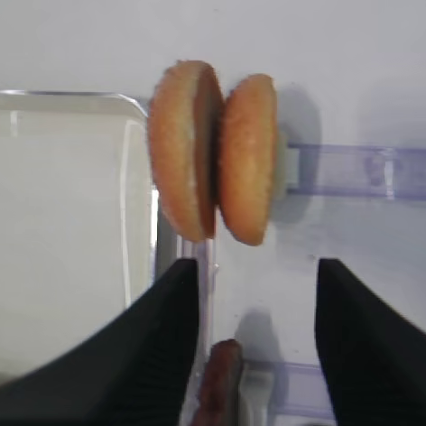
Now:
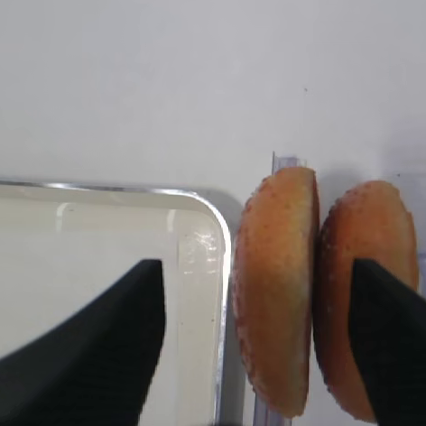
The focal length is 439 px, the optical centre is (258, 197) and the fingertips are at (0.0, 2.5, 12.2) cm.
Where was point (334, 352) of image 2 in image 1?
[227, 197]
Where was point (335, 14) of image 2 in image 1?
out of view
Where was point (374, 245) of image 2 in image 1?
[247, 112]
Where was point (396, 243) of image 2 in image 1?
[262, 110]
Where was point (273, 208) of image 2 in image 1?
[171, 81]
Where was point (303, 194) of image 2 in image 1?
[193, 71]
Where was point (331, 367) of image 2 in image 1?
[226, 213]
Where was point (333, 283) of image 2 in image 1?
[222, 144]
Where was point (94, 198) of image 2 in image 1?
[44, 104]
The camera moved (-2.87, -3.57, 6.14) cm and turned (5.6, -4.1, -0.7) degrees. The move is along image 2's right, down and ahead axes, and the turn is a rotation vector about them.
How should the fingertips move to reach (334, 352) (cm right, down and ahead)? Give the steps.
Same point in image 1: (227, 197)
Lens distortion: small
Without the rotation = (227, 197) rotated by (-5.6, 4.1, 0.7) degrees = (258, 240)
Disparity in y = 240 - 352 = -112 px
Pixels from centre = 240 - 197 = 43 px
Depth = (focal length * move down - pixels from centre * move ahead) / disparity = (439 * (-3.57) - 43 * 6.14) / (-112) = (-1567.23 - 264.02) / (-112) = -1831.25 / (-112) = 16.4 cm
Right of the camera = (x - centre x) * depth / focal length = (334 - 258) * 16.4 / 439 = 2.8 cm
Down from the camera = (y - centre y) * depth / focal length = (352 - 197) * 16.4 / 439 = 5.8 cm
From the fingertips = (right, down, depth) - fingertips = (2.8, 5.8, 16.4) - (0.0, 2.5, 12.2) = (2.8, 3.3, 4.2) cm
Between the fingers? no
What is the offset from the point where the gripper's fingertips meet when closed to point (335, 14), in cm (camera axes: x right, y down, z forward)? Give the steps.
Same point in image 1: out of view, so can't triangulate
Depth ~ 24.7 cm
Right of the camera = (x - centre x) * depth / focal length = (335 - 258) * 24.7 / 439 = 4.3 cm
Down from the camera = (y - centre y) * depth / focal length = (14 - 197) * 24.7 / 439 = -10.3 cm
From the fingertips = (right, down, depth) - fingertips = (4.3, -10.3, 24.7) - (0.0, 2.5, 12.2) = (4.3, -12.8, 12.5) cm
Between the fingers? no
